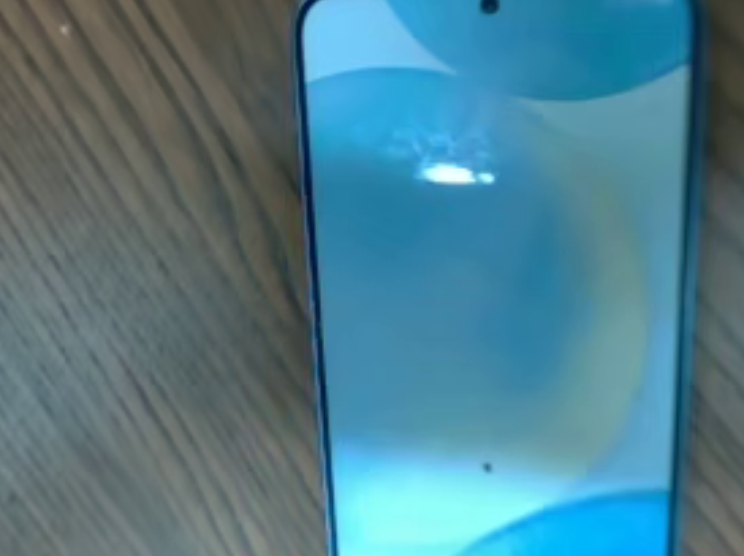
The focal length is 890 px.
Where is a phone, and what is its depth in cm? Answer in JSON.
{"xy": [500, 85], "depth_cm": 16.4}
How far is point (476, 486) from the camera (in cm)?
18.8
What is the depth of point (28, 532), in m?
0.216
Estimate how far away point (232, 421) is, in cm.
20.1
